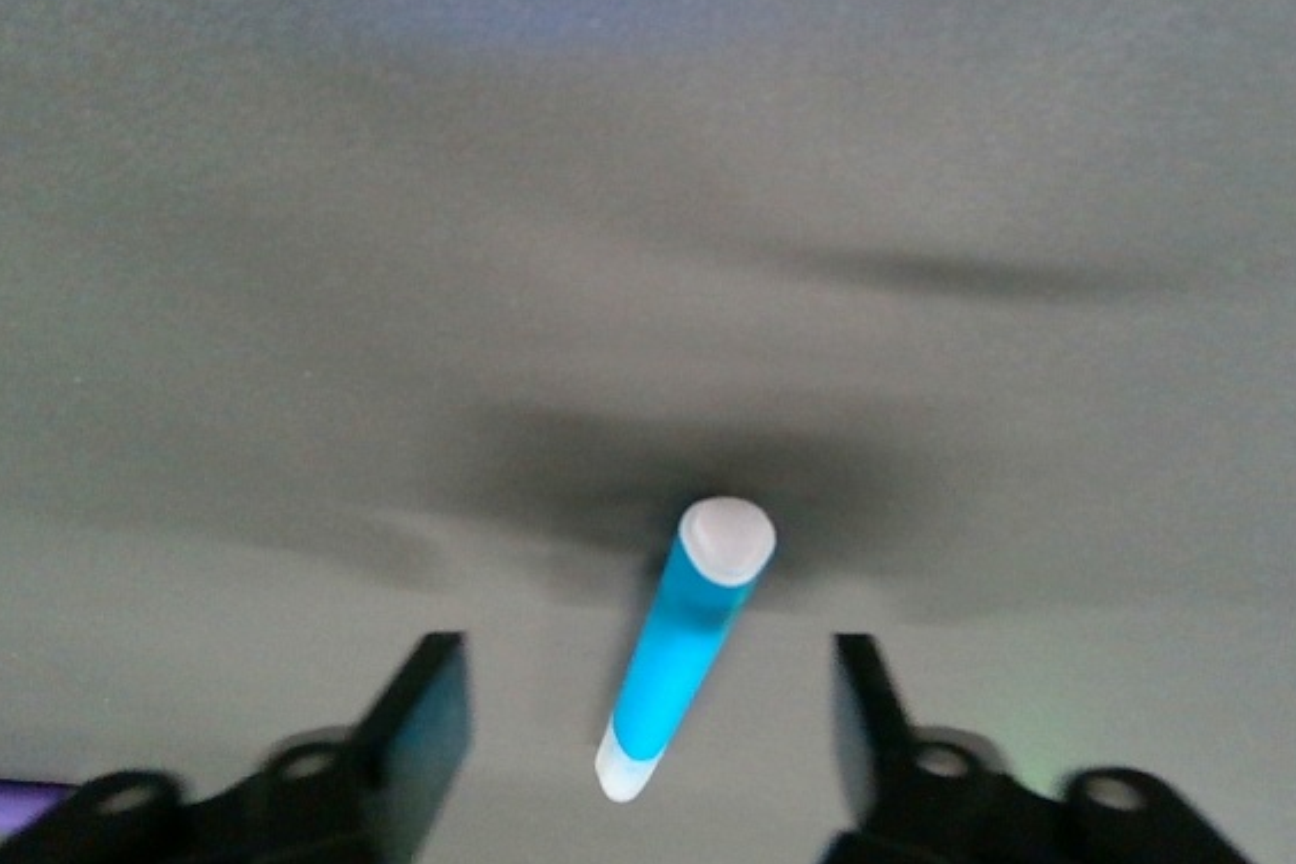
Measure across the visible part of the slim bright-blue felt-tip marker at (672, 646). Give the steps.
True span ≈ 1.4 cm
Endpoints: (641, 630), (710, 667)
Apparent span = √((710 − 641)² + (667 − 630)²) = 78 px
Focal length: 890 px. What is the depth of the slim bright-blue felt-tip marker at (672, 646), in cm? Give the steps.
Distance from the camera = focal length × true span / apparent span = 890 × 1.4 / 78 = 16.0 cm
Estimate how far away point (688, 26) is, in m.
0.08
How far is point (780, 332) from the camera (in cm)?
11.2
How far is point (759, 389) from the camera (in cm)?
12.1
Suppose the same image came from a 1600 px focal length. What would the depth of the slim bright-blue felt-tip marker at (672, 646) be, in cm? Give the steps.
Distance from the camera = focal length × true span / apparent span = 1600 × 1.4 / 78 = 28.7 cm
